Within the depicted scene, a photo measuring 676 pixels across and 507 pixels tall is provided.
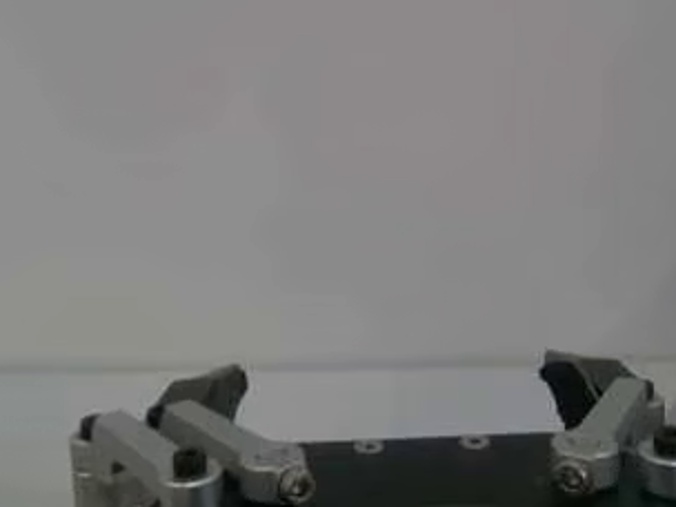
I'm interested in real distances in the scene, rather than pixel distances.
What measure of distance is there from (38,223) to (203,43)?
0.198 m

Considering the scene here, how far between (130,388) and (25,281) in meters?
0.124

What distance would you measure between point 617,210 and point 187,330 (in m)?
0.350

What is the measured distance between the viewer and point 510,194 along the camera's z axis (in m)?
0.547

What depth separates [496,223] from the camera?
55.5 centimetres

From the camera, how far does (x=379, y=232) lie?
1.858 feet

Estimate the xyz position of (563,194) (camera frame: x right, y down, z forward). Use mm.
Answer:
(169, -44, 543)

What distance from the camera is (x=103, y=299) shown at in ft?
1.981

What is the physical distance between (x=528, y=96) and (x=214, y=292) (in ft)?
0.939

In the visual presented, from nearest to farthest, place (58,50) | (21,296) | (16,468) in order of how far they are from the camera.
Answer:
(16,468), (58,50), (21,296)

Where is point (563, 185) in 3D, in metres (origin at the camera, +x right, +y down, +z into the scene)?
(0.169, -0.051, 0.542)

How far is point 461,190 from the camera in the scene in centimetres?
55.0

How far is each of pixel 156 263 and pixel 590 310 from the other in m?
0.343

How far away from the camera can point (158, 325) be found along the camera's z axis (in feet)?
1.990

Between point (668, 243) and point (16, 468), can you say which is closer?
point (16, 468)

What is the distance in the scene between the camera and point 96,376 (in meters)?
0.614

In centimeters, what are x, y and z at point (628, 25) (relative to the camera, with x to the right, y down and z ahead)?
(20.5, -16.1, 50.3)

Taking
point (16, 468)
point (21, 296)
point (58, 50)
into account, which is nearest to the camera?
point (16, 468)

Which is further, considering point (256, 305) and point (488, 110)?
point (256, 305)

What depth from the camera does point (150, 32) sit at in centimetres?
53.6

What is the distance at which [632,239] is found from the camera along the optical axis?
54.8 cm

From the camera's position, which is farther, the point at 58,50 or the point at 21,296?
the point at 21,296

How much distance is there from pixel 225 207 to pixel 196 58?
11.5 centimetres
